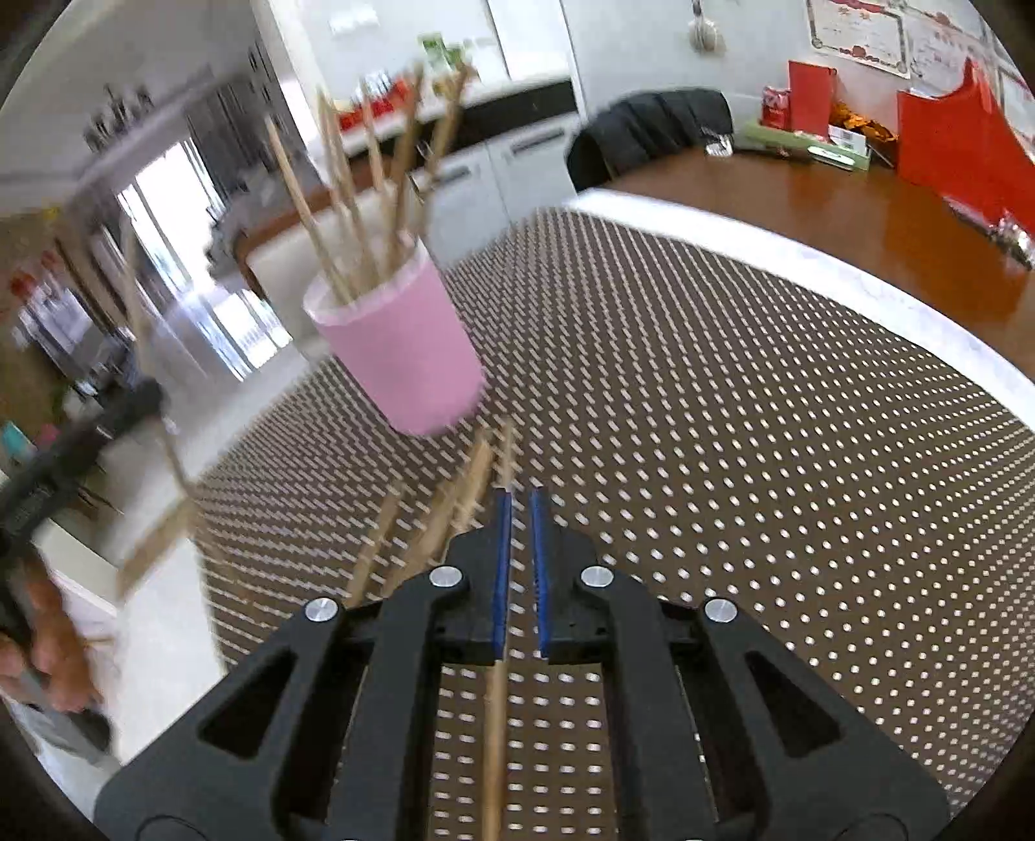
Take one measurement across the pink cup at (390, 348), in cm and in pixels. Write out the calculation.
True span ≈ 7.6 cm
Endpoints: (347, 369), (458, 317)
Apparent span = sqrt((458 - 347)^2 + (369 - 317)^2) = 123 px
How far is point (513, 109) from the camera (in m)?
1.025
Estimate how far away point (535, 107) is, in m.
1.062
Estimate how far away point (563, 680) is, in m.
0.150
